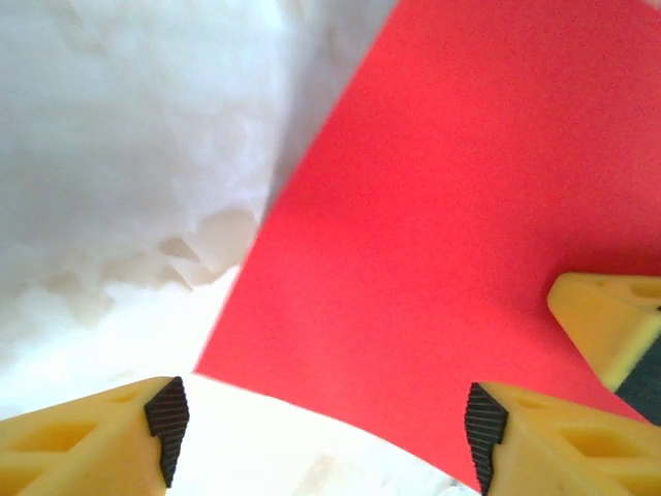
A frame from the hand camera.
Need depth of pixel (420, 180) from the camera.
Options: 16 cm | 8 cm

16 cm

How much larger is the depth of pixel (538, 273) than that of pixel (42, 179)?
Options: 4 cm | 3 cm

4 cm

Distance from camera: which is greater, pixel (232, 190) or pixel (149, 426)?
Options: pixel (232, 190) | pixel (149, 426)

pixel (232, 190)

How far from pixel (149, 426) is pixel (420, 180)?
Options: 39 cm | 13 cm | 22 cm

13 cm

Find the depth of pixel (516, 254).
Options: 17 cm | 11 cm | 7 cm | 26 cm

17 cm

